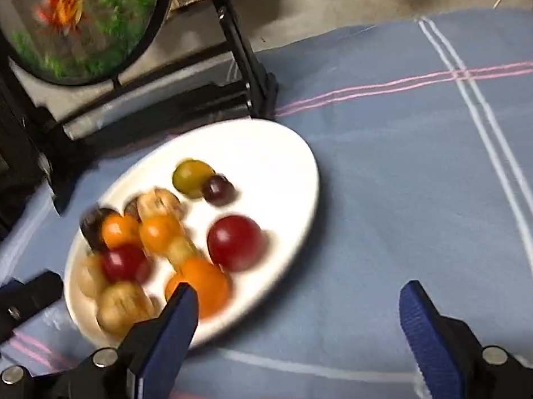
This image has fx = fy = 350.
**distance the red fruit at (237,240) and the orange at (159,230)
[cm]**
My estimate is 8.6 cm.

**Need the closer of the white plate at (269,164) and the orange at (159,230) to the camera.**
The nearer one is the orange.

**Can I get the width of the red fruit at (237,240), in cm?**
Maybe 3.9 cm.

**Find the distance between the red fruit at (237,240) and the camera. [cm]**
About 22.5 cm from the camera.

